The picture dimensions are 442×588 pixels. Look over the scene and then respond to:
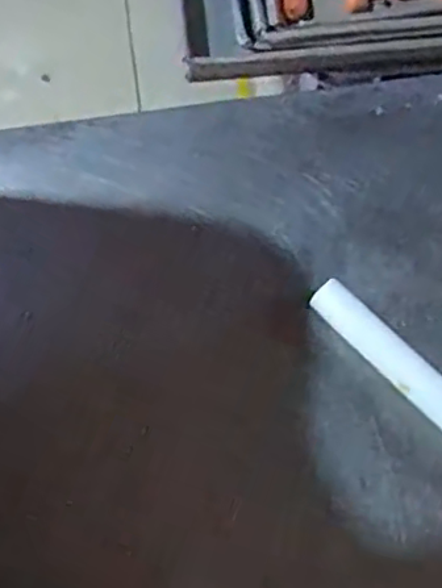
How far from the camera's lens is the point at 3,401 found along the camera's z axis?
1.433 ft

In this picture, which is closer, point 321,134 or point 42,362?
point 42,362

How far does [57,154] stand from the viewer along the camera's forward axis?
503 millimetres

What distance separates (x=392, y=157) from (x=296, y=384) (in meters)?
0.160

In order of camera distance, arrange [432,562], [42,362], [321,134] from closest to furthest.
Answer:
1. [432,562]
2. [42,362]
3. [321,134]

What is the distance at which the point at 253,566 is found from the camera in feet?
1.406

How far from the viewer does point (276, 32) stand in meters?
0.506

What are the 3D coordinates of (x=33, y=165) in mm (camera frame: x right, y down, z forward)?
(-122, -84, 501)

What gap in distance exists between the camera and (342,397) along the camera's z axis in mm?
428

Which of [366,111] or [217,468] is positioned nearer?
[217,468]

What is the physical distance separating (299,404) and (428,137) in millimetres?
195

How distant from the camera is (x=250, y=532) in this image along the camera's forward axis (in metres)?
0.430

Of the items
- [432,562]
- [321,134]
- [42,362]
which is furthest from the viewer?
[321,134]

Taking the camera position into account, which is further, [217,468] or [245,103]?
[245,103]

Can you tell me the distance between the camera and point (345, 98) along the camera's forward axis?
1.705 ft

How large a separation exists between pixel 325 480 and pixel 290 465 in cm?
2.1

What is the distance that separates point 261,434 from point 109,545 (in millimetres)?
105

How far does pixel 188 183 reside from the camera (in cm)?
48.8

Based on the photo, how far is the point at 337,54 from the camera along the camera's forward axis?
514mm

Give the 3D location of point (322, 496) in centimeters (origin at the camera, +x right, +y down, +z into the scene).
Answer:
(5.7, 11.3, 42.5)

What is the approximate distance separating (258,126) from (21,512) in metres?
0.282

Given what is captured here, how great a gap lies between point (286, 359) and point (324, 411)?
36 millimetres

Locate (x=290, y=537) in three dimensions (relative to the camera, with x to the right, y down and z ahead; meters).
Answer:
(0.039, 0.136, 0.427)
